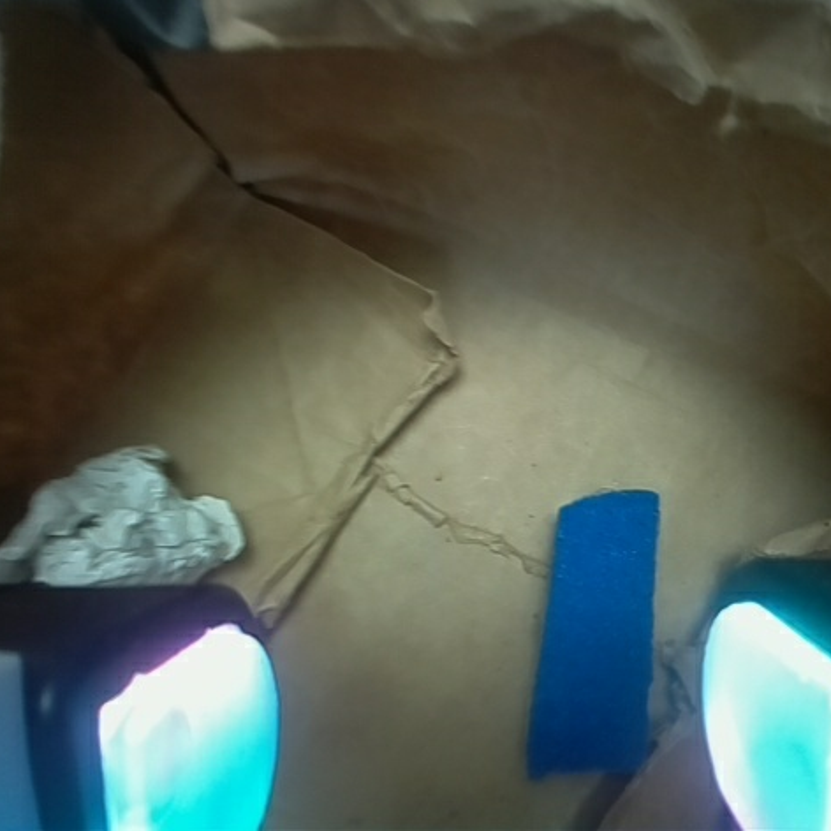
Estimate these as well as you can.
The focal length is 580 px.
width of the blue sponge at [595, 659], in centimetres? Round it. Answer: Something like 3 centimetres.
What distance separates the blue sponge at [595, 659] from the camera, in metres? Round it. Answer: About 0.14 metres.
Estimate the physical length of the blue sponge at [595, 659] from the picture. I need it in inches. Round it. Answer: 3 inches or so.
